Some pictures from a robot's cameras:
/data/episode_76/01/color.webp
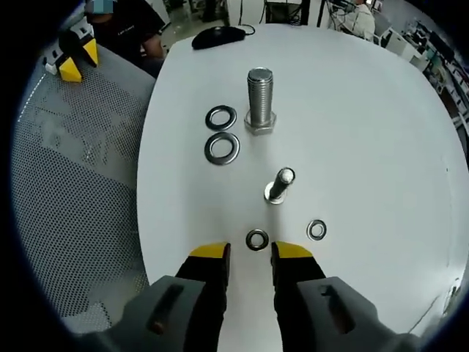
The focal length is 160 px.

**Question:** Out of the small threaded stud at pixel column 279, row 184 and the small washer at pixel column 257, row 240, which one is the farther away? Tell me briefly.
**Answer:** The small washer.

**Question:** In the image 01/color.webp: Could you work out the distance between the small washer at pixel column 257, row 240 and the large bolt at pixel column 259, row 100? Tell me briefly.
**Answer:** 11.5 cm or so.

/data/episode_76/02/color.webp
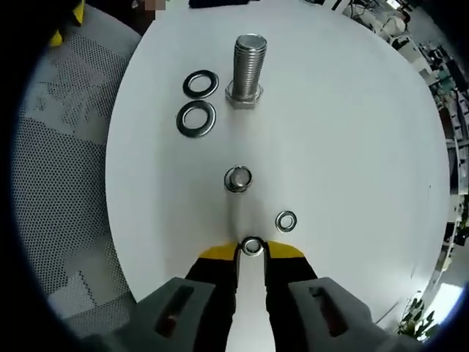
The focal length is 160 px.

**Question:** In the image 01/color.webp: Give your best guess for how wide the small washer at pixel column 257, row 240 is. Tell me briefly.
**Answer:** Looks like 2.0 cm.

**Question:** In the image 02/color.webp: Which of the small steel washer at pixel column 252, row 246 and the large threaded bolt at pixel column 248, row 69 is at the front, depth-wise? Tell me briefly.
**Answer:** The large threaded bolt.

